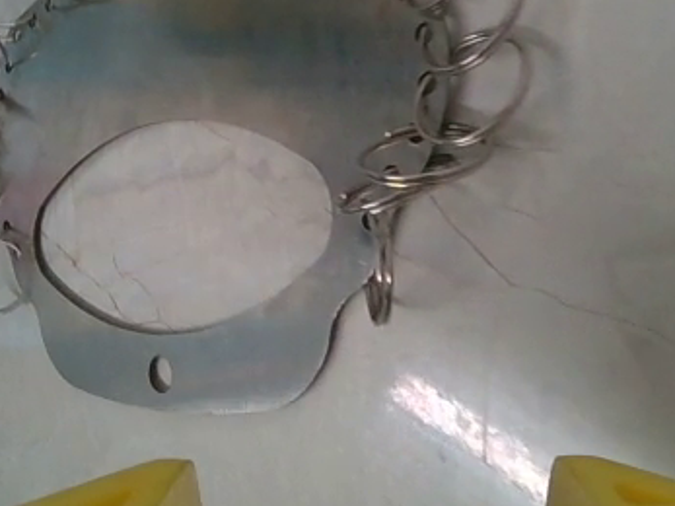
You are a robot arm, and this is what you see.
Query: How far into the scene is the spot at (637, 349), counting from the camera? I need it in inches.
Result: Approx. 4.6 inches.
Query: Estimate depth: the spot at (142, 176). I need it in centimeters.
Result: Approx. 19.4 centimeters.
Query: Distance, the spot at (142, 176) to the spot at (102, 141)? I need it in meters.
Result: Approx. 0.020 meters.
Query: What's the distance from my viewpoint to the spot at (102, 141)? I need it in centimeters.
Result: Approx. 20.4 centimeters.
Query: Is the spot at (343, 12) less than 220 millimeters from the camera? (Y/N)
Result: Y.
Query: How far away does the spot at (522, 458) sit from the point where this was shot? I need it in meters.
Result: Approx. 0.130 meters.
